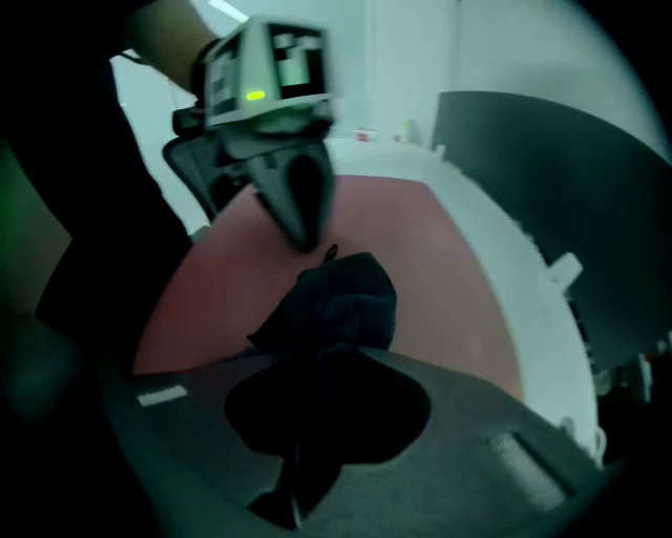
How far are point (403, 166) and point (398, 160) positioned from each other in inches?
2.64

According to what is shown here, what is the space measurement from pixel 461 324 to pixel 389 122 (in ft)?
2.996

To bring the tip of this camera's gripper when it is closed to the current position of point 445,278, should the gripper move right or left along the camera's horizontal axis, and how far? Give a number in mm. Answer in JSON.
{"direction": "right", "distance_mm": 119}

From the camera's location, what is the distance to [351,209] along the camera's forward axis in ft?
0.743

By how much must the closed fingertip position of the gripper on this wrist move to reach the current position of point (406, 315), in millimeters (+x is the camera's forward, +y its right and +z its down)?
(17, 66, -10)

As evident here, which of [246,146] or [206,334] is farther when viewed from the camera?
[206,334]

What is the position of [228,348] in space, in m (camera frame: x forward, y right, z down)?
(0.109, -0.090, 0.070)

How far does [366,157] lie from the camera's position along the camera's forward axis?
1.415 feet

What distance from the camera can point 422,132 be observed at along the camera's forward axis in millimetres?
590

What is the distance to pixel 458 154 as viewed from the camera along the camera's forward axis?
0.356 meters

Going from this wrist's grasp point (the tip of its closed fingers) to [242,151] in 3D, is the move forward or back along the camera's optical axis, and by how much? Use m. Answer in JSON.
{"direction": "back", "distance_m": 0.020}

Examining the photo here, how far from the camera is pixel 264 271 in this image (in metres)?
0.158

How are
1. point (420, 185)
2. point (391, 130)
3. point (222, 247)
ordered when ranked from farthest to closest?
point (391, 130) → point (420, 185) → point (222, 247)

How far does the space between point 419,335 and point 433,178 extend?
0.388m

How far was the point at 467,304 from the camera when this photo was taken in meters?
0.125

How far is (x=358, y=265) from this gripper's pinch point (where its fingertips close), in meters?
0.069

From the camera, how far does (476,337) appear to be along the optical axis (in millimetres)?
104

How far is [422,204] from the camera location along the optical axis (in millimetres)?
236

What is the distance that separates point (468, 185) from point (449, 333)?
0.424 m

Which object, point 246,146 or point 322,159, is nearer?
point 246,146

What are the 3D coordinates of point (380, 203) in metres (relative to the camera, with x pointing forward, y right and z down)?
(0.236, 0.070, -0.097)

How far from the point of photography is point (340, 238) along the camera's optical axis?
187mm

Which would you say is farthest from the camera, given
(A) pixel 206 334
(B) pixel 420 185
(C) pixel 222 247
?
(B) pixel 420 185

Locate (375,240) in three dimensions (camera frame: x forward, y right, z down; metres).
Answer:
(0.183, 0.046, -0.029)

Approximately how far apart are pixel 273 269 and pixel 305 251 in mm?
39

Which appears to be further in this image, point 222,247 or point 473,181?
point 473,181

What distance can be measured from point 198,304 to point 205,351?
5.3 centimetres
